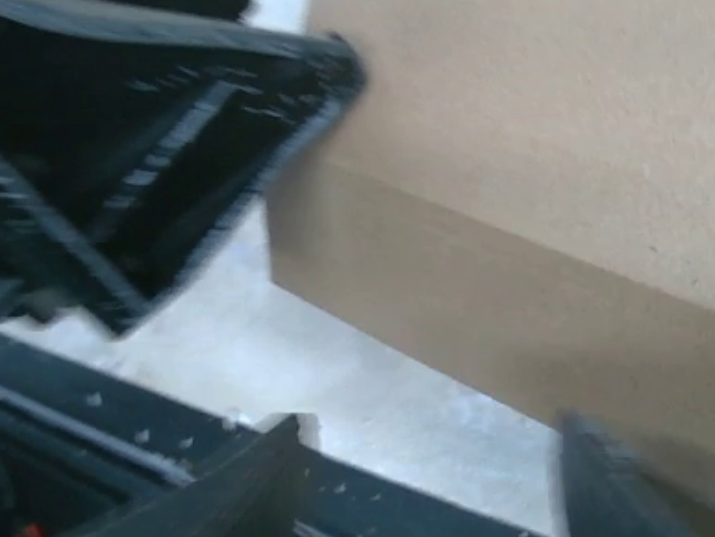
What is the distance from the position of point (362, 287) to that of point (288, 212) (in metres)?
0.031

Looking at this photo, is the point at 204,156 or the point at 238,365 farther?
the point at 238,365

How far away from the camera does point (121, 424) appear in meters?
0.348

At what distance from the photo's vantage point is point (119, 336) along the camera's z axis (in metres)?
0.165

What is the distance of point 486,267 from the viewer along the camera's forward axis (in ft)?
0.523

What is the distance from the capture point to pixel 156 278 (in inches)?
6.60

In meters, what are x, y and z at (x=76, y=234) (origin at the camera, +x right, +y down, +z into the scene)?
(-0.055, -0.006, 0.151)

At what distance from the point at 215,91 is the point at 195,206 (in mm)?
26

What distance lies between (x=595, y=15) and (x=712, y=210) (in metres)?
0.050

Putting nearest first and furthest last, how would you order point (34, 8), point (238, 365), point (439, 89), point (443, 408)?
point (34, 8), point (439, 89), point (443, 408), point (238, 365)

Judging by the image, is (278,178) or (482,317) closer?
(482,317)

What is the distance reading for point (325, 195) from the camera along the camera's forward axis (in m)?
0.188

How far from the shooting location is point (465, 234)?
0.162 m

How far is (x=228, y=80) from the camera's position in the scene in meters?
0.164

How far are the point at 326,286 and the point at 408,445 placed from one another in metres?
0.088

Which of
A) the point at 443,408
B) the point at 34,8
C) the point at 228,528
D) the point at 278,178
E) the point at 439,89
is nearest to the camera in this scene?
the point at 228,528

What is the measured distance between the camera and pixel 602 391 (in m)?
0.145

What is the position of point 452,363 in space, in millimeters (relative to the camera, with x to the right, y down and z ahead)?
(22, 22, 165)

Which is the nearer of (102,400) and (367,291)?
(367,291)

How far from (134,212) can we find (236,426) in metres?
0.157

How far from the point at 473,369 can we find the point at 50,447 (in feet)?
0.923

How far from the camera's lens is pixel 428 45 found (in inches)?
7.05

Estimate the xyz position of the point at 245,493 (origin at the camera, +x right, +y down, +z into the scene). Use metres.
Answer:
(-0.015, 0.031, 0.101)
